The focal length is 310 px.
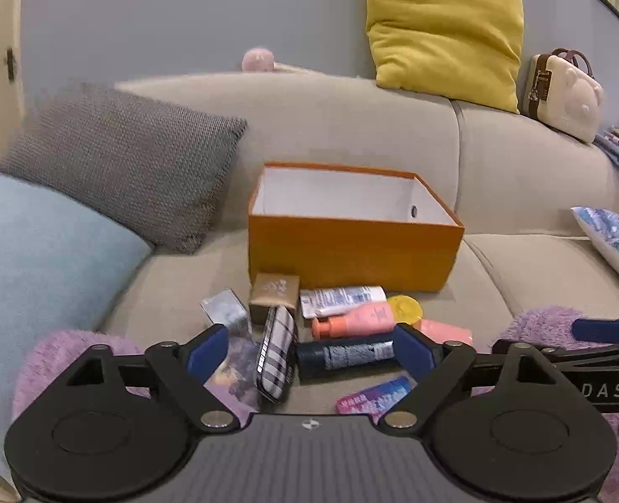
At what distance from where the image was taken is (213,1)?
0.499m

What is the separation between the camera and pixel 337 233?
34.1 centimetres

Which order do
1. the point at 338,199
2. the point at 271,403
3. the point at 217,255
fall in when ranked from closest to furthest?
the point at 271,403 → the point at 217,255 → the point at 338,199

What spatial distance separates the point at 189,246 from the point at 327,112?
0.331 m

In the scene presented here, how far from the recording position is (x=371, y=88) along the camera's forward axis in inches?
20.63

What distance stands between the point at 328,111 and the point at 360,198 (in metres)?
0.170

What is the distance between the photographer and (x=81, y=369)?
69 millimetres

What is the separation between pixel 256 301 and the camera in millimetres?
320

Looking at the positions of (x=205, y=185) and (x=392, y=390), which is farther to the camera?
(x=205, y=185)

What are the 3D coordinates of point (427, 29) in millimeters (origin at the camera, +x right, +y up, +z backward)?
(239, 455, -474)

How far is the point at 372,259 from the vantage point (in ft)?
1.199

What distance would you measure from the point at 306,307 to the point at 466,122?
1.671 feet

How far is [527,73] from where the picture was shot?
0.589 meters

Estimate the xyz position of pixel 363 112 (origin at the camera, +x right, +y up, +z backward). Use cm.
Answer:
(9.9, 25.7, -52.2)

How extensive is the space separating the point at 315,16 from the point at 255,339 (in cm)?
65.6

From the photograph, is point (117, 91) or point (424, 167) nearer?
point (117, 91)

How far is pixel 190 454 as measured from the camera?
48mm

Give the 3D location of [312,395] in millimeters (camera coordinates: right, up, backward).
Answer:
(3, -141, -278)

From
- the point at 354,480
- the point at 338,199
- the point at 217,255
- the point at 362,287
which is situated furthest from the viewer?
the point at 338,199

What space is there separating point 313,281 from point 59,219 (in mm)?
351

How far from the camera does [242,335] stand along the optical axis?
0.303 metres

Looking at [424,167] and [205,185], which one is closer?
[205,185]

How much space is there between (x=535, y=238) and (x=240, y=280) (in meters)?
0.657
